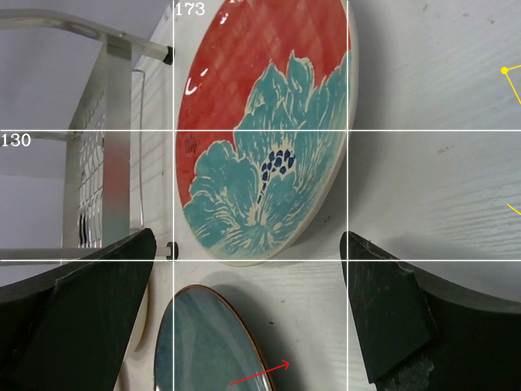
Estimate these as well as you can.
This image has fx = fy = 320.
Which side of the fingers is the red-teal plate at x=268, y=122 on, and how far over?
right by 12 millimeters
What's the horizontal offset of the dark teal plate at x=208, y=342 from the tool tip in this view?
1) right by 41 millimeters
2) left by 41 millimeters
2
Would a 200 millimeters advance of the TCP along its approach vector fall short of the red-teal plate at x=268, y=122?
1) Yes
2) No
2
